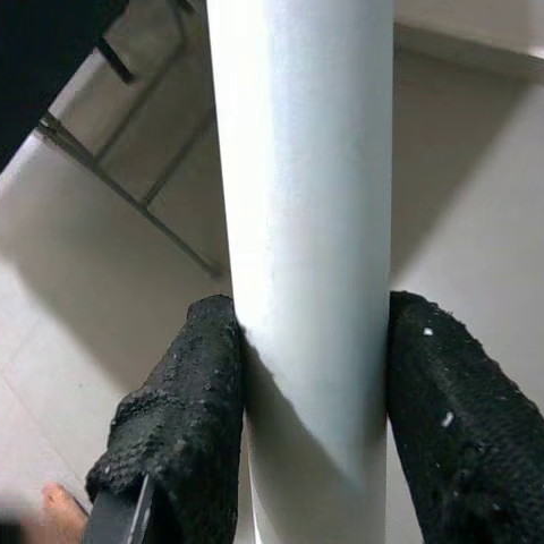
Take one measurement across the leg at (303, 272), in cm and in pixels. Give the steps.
True span ≈ 2.8 cm
Edge pixels: (231, 272), (389, 272)
Span in pixels = 389 - 231 = 158 px
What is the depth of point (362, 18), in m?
0.066
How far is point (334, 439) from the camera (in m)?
0.081
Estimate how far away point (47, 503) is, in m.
1.075
